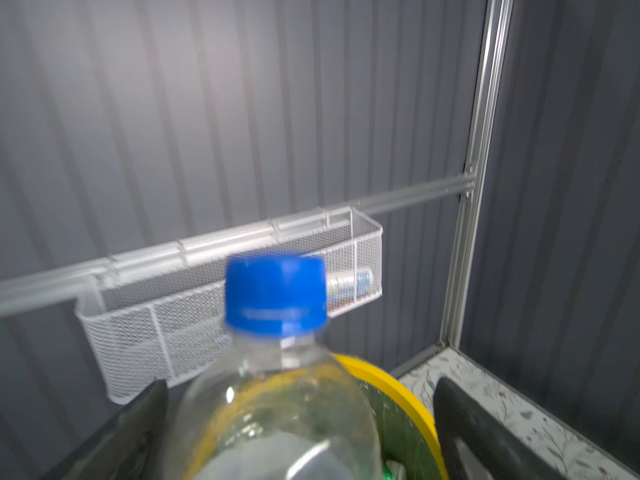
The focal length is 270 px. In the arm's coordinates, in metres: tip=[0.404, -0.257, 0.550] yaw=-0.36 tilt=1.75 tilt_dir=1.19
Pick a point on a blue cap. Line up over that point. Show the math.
Blue cap: at (292, 316)
Going straight down, the gripper lands at: (297, 397)
Offset right in the picture ≈ 0.002 m
Offset up in the picture ≈ 0.002 m
Picture right, in the arm's axes = (cos(yaw), sin(yaw)) = (cos(-0.36), sin(-0.36)) = (0.936, -0.352)
Picture up, in the arm's axes = (-sin(yaw), cos(yaw)) = (0.352, 0.936)
Move = offset right · picture right + offset up · picture up = 0.002 · (0.936, -0.352) + 0.002 · (0.352, 0.936) = (0.003, 0.001) m
Target = tip + move = (0.404, -0.257) + (0.003, 0.001) = (0.407, -0.256) m
Distance to move = √(0.003² + 0.001²) = 0.003 m
Lined up to begin with (within 0.02 m)? 0.003 < 0.02, so yes
